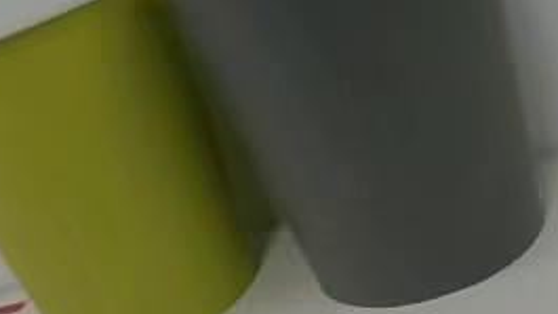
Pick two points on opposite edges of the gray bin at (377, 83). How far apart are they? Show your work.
Actual size ≈ 15.7 cm
Edges: (256, 155), (511, 54)
Apparent size = sqrt((511 - 256)^2 + (155 - 54)^2) = 274 px
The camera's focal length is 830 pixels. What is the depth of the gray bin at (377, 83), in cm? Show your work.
Depth = focal length * actual size / apparent size = 830 * 15.7 / 274 = 47.6 cm
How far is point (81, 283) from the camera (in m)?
0.536
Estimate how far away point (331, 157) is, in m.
0.457
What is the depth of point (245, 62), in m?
0.444
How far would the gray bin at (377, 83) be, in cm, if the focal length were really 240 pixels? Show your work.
Depth = focal length * actual size / apparent size = 240 * 15.7 / 274 = 13.8 cm
